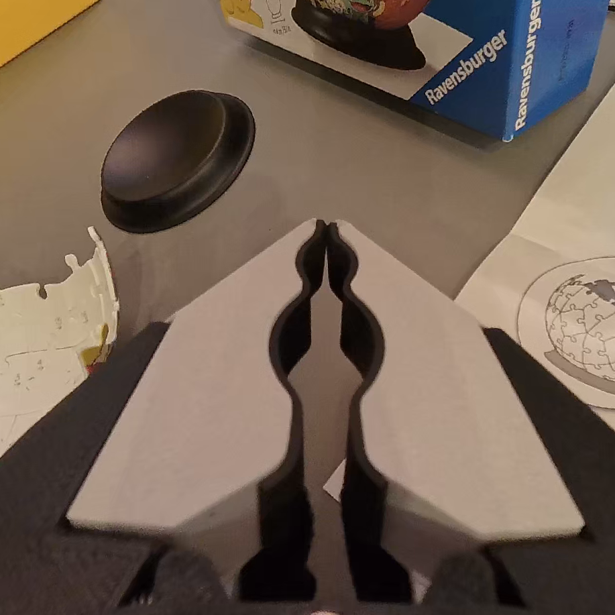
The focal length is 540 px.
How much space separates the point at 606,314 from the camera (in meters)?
0.156

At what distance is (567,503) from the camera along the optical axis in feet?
0.222

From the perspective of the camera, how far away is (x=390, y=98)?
0.237 meters

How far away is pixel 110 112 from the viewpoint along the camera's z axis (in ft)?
1.080

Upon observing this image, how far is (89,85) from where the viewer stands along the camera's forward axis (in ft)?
1.166

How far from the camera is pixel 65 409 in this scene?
0.080 meters

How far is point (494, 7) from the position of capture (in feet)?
0.509

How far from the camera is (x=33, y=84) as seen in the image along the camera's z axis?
392mm

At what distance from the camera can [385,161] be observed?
22.1 cm
